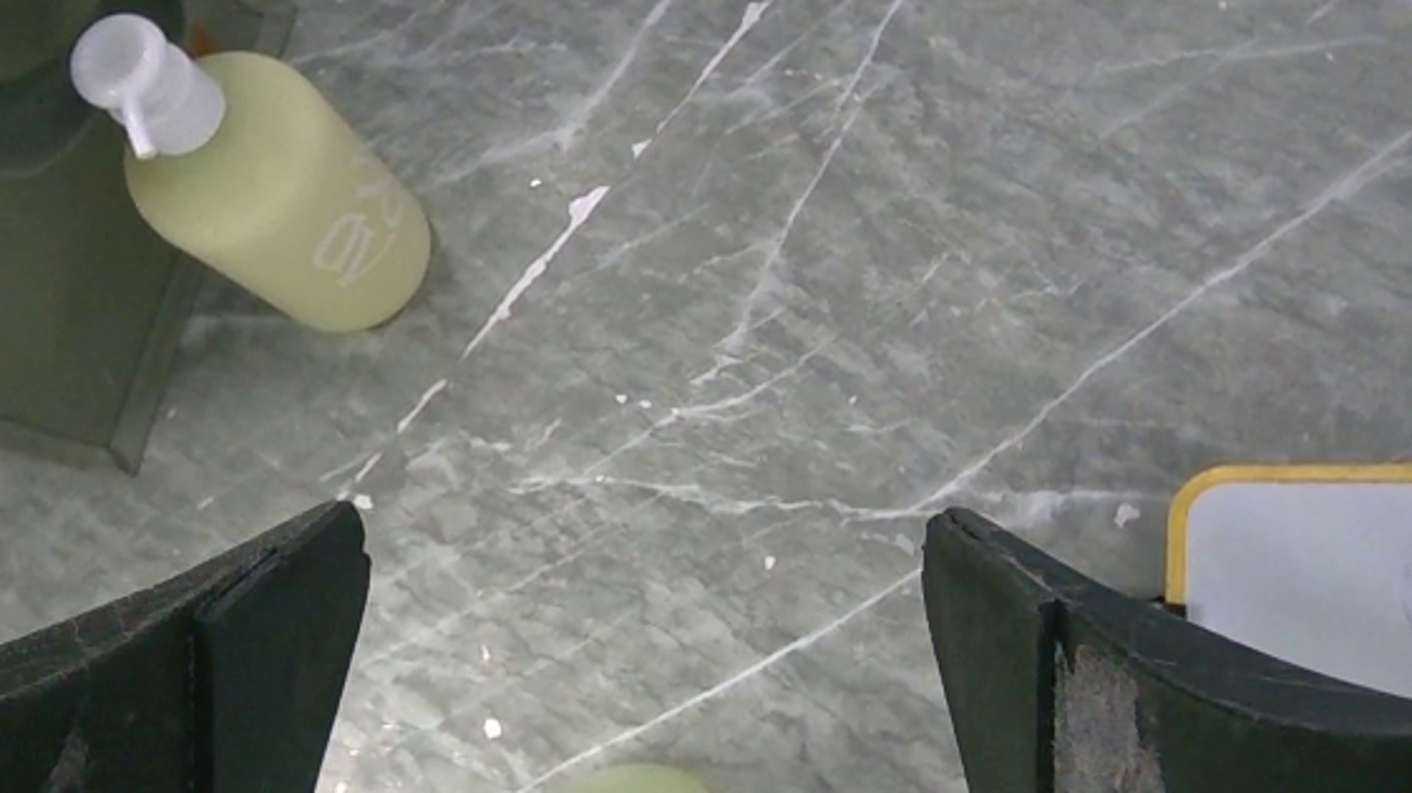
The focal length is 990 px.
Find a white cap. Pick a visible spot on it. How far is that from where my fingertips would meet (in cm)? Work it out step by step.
Where the fingertips would meet: pixel (660, 515), depth ≈ 14.9 cm
White cap: pixel (127, 69), depth ≈ 29.5 cm
Forward = object depth - fingertip depth = 29.5 - 14.9 = 14.6 cm
Right of the fingertips ≈ -16.4 cm
Down from the fingertips ≈ -11.7 cm
Straight-line distance = √(forward² + right² + down²) = √(14.6² + (-16.4)² + (-11.7)²) = 24.9 cm
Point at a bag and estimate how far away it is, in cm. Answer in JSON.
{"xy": [21, 303], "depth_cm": 39.0}
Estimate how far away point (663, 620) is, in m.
0.402
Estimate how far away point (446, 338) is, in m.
0.443
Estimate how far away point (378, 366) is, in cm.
44.4
